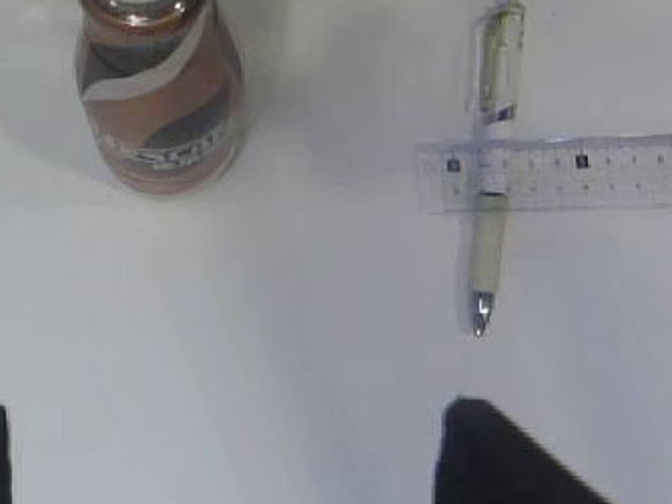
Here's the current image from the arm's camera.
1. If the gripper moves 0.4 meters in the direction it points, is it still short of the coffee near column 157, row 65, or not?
No.
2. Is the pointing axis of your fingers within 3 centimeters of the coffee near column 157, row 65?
Yes.
